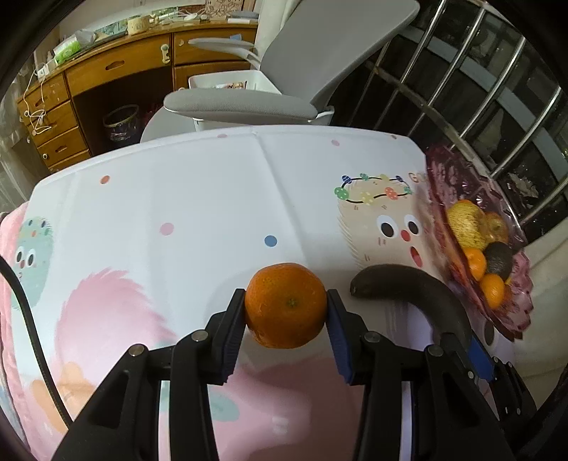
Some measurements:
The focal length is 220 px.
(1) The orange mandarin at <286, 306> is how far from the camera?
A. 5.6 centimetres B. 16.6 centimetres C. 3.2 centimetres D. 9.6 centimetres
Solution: D. 9.6 centimetres
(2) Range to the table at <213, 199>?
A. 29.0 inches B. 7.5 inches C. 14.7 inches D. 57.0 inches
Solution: B. 7.5 inches
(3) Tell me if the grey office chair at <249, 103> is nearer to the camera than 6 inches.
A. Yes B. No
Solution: B. No
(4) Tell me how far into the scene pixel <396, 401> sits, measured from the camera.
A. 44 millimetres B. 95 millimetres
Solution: A. 44 millimetres
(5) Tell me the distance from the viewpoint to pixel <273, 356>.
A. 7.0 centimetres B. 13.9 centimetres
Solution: B. 13.9 centimetres
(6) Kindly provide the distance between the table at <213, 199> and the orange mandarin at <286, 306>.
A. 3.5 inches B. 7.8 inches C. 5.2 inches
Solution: C. 5.2 inches
